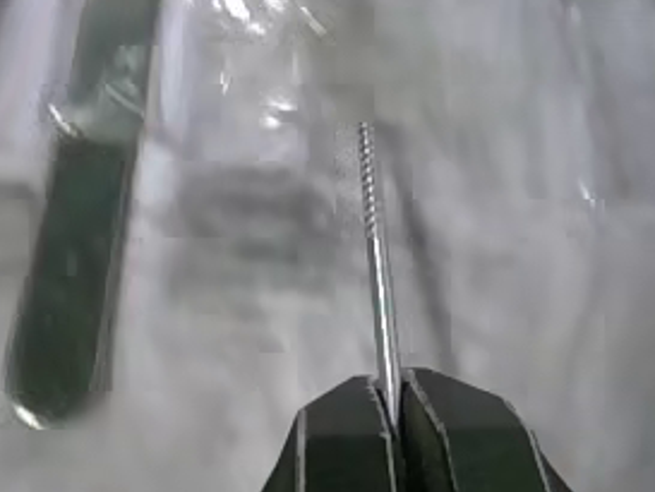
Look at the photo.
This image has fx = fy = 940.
- depth reading for the spot at column 562, row 298 (centimeters): 14
- shallower of the spot at column 591, row 10 and the thin probe at column 377, row 253: thin probe at column 377, row 253
- the spot at column 639, row 6 camera range (centimeters): 16
- farther target (the spot at column 286, row 198, the spot at column 421, row 423): spot at column 286, row 198
- depth at the spot at column 46, row 20 (centimeters): 14
